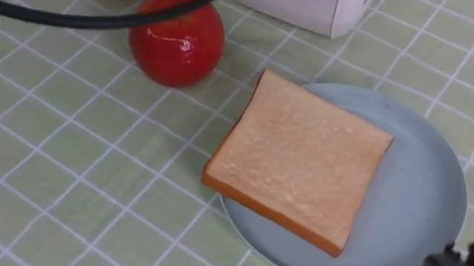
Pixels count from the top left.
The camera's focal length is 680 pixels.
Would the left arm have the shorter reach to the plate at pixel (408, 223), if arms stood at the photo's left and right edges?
no

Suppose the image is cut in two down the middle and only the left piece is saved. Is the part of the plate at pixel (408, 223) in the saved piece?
no

